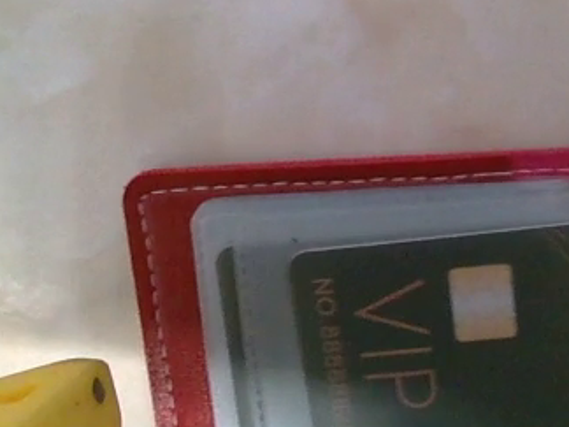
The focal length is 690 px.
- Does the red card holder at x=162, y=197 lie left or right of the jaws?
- left
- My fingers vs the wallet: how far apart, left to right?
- 0.3 cm to the right.
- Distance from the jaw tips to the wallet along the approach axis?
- 0.7 cm forward.
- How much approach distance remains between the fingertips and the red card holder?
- I'd say 2.2 cm.
